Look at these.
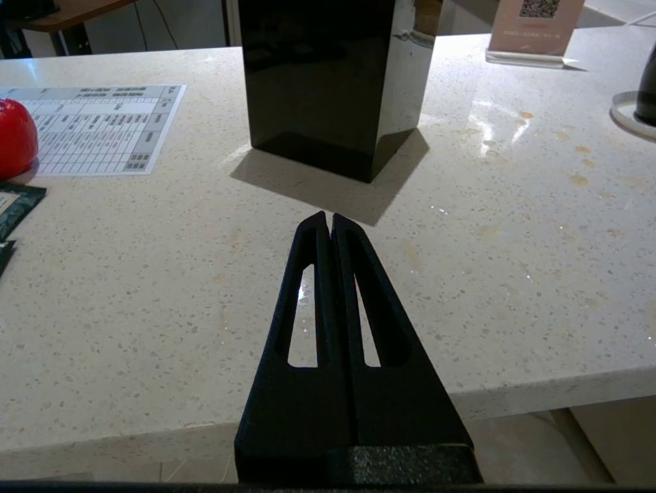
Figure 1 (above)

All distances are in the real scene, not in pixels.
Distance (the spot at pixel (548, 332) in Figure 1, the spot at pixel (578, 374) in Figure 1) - 1.2 inches
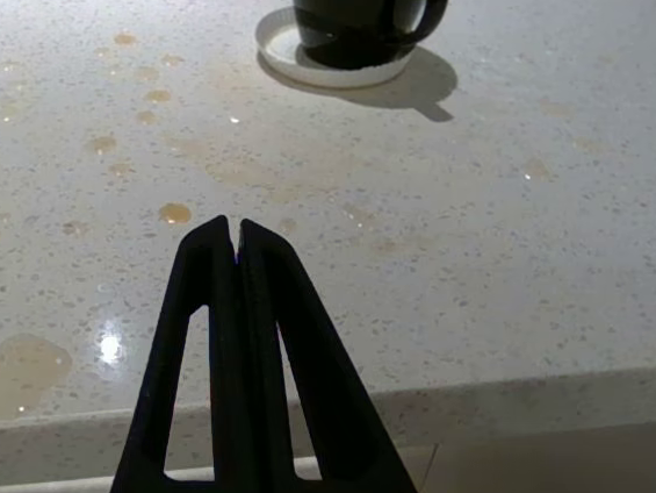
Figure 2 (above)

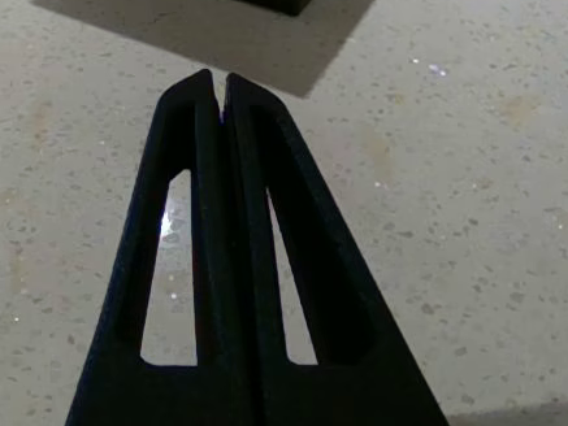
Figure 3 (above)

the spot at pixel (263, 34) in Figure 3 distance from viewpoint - 15.8 inches
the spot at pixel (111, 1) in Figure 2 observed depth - 22.1 inches
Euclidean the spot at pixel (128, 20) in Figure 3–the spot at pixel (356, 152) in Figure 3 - 5.3 inches
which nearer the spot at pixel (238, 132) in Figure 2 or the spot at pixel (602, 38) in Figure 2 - the spot at pixel (238, 132) in Figure 2
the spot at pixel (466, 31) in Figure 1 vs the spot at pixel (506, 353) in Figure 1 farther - the spot at pixel (466, 31) in Figure 1
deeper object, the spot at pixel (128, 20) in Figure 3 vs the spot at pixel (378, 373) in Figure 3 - the spot at pixel (128, 20) in Figure 3
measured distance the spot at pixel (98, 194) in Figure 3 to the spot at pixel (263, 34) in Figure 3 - 5.0 inches
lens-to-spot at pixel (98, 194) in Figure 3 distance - 12.6 inches
